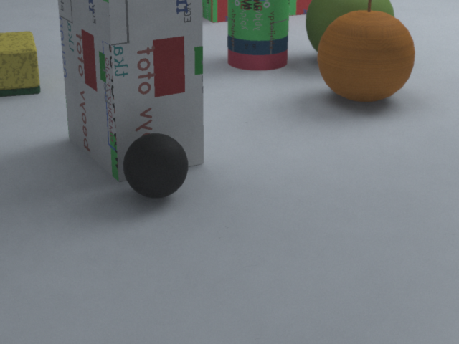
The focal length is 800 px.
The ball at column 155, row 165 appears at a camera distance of 47 centimeters.
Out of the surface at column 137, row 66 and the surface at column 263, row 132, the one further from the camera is the surface at column 263, row 132.
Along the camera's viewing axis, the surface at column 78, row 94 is 55 centimeters out.
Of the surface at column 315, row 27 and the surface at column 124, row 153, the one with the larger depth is the surface at column 315, row 27.
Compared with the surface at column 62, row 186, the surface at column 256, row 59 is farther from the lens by 24 centimeters.
